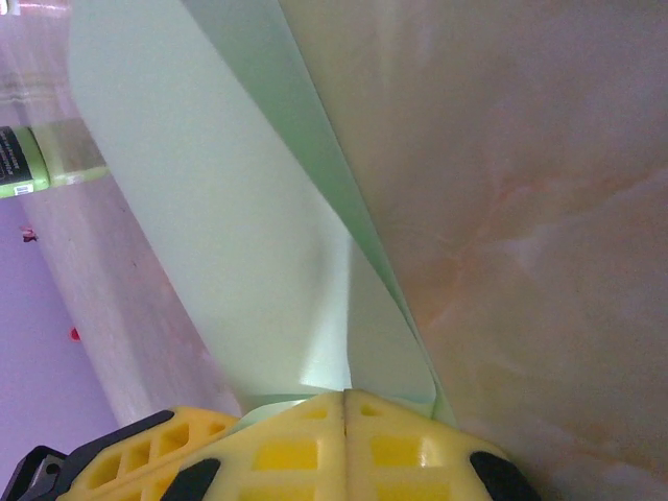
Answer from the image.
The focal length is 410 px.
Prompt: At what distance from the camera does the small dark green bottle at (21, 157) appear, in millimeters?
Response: About 291 millimeters.

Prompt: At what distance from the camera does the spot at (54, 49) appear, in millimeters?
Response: About 182 millimeters.

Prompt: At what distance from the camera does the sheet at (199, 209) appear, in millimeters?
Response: About 114 millimeters.

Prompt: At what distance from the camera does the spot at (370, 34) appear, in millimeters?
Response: About 58 millimeters.

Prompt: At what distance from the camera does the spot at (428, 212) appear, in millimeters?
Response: About 61 millimeters.

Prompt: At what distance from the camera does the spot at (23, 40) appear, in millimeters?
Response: About 221 millimeters.

